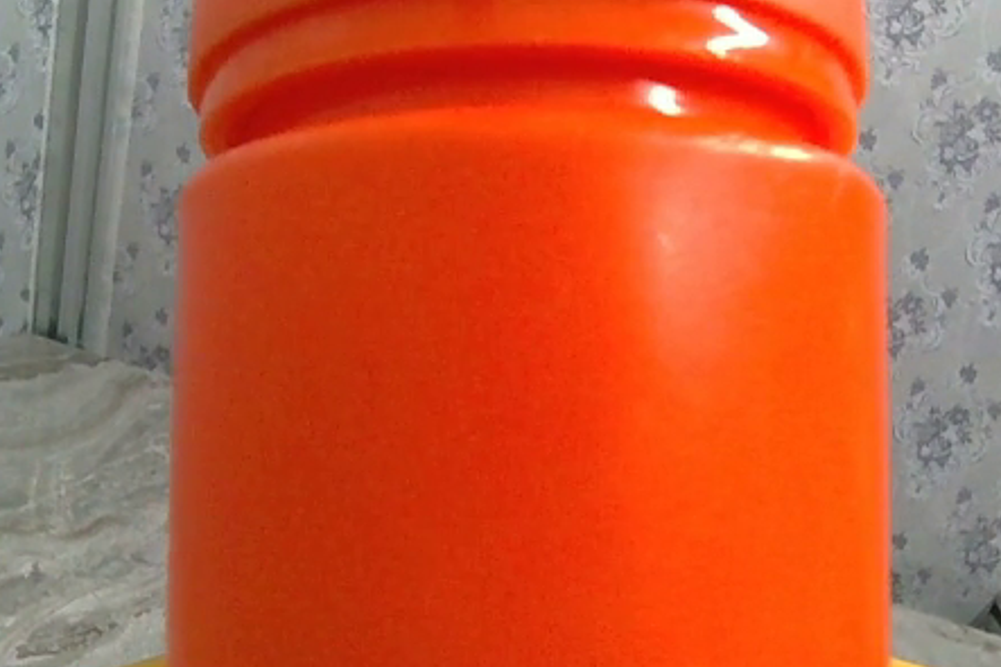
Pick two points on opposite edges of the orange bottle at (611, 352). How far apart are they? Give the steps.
Real size ≈ 4.9 cm
Edges: (177, 352), (886, 352)
Size in the image = 886 - 177 = 709 px
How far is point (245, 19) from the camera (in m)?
0.057
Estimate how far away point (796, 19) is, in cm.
5.7
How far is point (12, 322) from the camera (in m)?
0.659
